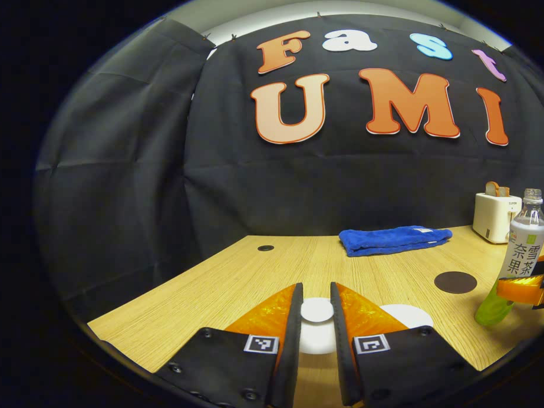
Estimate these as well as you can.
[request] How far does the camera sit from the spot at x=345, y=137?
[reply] 57.6 centimetres
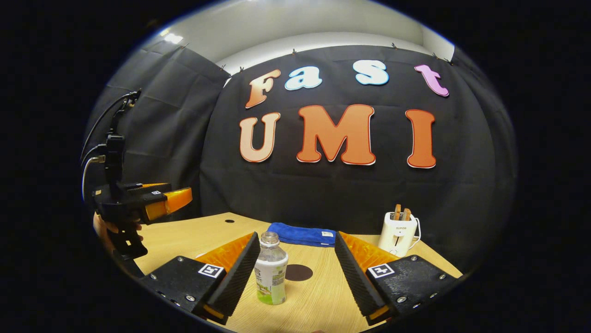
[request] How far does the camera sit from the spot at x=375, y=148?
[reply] 61.9 centimetres
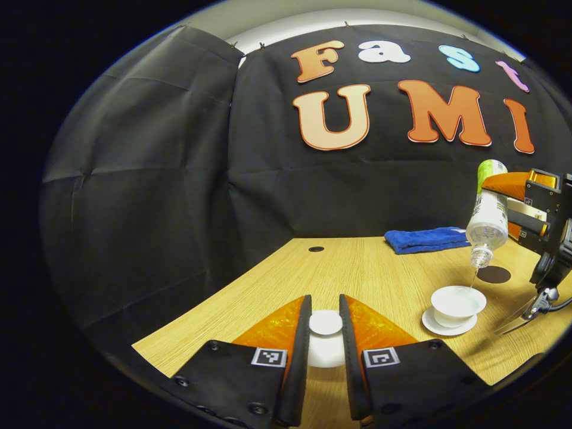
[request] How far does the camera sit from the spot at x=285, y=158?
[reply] 75.3 centimetres
